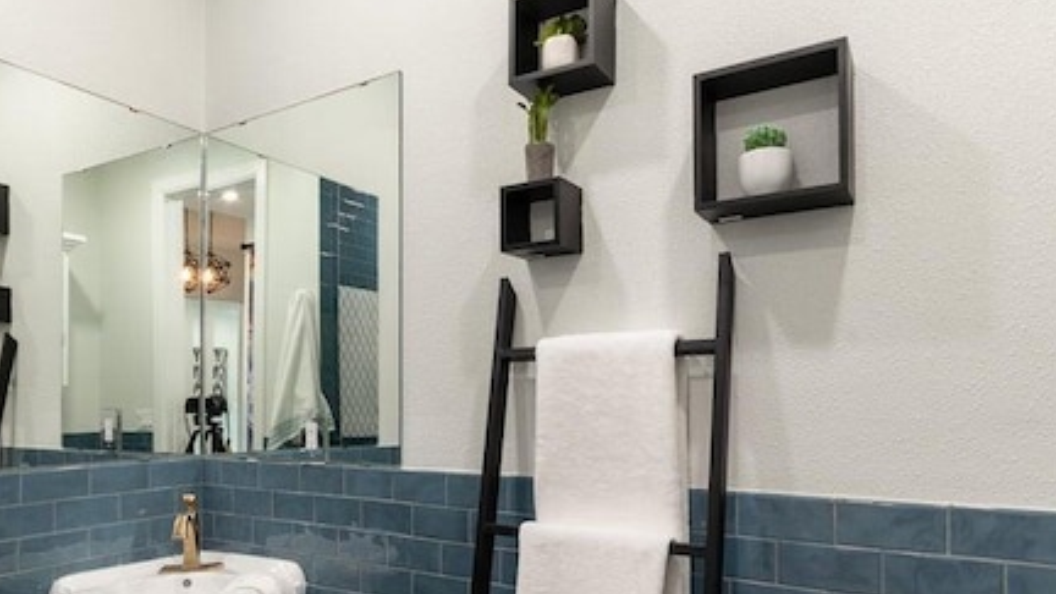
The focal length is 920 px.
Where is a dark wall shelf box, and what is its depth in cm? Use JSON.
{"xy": [790, 108], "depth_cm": 171.2}
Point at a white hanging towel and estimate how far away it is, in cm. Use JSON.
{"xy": [622, 468], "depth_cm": 174.6}
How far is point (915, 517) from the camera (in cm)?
157.8
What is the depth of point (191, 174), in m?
2.573
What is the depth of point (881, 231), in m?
1.617
